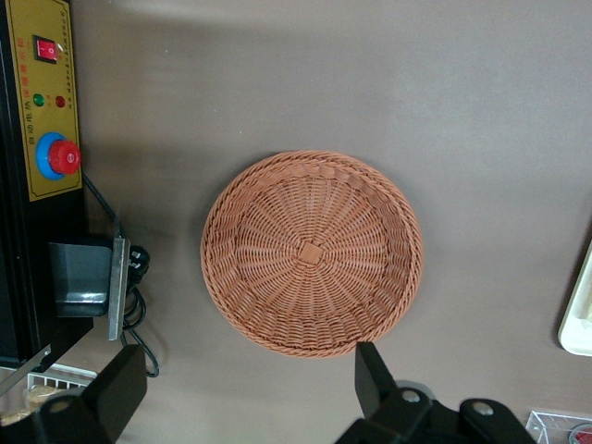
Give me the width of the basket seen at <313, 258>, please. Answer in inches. 11 inches wide.
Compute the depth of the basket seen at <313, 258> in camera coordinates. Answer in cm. 51 centimetres or so.
